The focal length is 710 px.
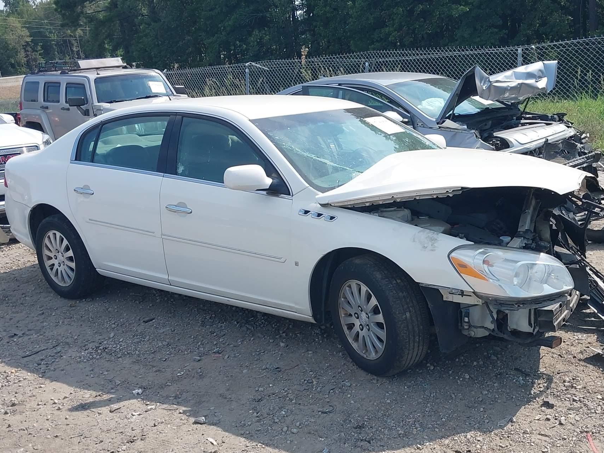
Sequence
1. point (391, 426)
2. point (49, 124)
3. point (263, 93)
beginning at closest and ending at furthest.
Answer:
1. point (391, 426)
2. point (49, 124)
3. point (263, 93)

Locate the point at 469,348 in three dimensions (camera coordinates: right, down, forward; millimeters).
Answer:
(1159, 846, 4808)

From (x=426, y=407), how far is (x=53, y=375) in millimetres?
2653

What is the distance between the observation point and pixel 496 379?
4384 millimetres

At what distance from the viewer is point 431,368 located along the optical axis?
15.0ft

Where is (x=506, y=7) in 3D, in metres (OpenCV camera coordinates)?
(8.17, -8.71, 27.94)

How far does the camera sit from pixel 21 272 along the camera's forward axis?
24.8 ft

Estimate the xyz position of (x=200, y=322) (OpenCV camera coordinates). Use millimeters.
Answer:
(-808, 773, 5744)

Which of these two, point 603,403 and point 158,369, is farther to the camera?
point 158,369

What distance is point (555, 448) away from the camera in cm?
361

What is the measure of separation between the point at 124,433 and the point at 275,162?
1984 mm

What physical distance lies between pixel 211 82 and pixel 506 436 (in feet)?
57.1

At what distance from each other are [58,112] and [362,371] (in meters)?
11.0

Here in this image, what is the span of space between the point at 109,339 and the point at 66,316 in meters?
0.80

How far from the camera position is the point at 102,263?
6.07 meters

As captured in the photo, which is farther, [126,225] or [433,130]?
[433,130]

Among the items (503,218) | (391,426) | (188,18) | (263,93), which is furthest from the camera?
(188,18)

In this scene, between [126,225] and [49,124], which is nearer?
[126,225]

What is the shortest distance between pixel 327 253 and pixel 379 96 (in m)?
4.95

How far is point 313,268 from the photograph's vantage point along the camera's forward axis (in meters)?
4.63

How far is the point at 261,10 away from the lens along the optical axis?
36663 millimetres

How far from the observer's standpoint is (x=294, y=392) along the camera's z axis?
4.48 m

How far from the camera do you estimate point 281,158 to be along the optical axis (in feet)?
16.1
